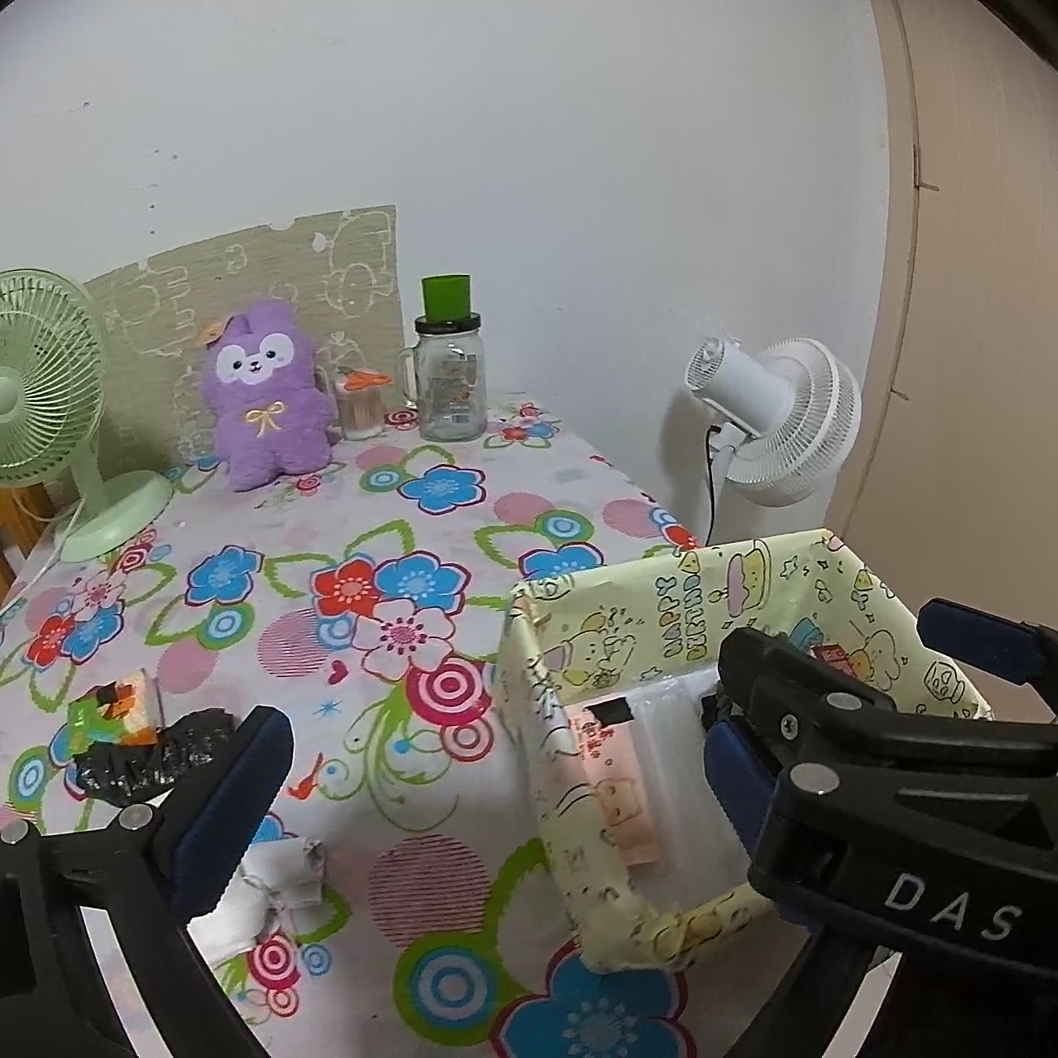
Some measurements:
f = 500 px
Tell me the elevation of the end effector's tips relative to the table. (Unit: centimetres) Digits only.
13.0
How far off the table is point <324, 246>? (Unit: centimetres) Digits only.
23.8
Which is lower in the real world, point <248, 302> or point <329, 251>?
point <248, 302>
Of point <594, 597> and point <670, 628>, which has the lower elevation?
point <670, 628>
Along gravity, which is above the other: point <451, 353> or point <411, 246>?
point <411, 246>
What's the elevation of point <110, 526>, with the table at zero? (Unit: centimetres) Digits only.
1.9
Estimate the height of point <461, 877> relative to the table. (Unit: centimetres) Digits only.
0.0
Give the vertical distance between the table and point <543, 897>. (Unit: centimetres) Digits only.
0.0
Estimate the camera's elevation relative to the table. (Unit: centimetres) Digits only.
24.0
